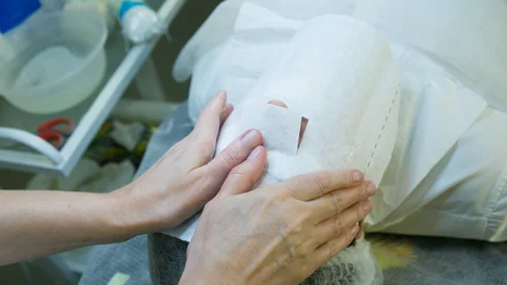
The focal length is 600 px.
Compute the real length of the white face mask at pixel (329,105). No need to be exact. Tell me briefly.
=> 255 millimetres.
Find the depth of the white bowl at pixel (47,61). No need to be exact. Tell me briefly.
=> Depth: 809 millimetres.
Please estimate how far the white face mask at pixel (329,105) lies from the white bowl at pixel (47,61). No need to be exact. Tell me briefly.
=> About 469 millimetres apart.
